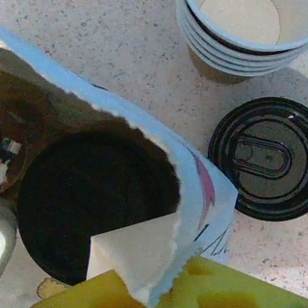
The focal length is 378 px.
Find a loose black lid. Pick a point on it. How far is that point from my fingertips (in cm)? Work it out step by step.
Where the fingertips would meet: pixel (171, 269), depth ~ 9.3 cm
Loose black lid: pixel (272, 157), depth ~ 28.8 cm
Ahead = object depth - fingertip depth = 28.8 - 9.3 = 19.5 cm
Right of the fingertips ~ 8.0 cm
Down from the fingertips ~ -1.4 cm
Total distance = sqrt(ahead**2 + right**2 + down**2) = sqrt(19.5**2 + 8.0**2 + (-1.4)**2) = 21.1 cm
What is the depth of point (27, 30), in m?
0.328
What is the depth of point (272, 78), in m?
0.322
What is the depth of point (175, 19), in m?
0.328
